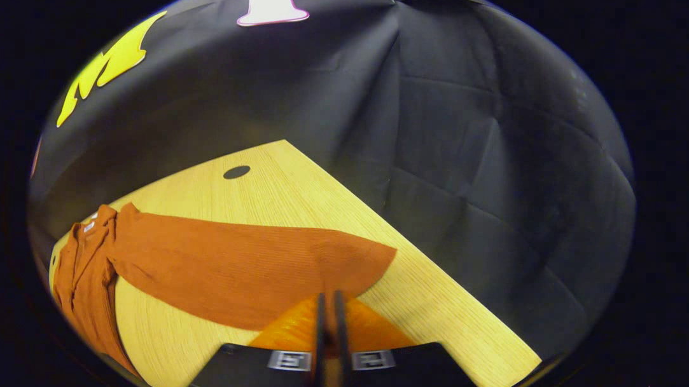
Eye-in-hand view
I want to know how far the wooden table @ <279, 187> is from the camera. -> ~29.2 centimeters.
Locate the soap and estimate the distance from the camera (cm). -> Not visible.
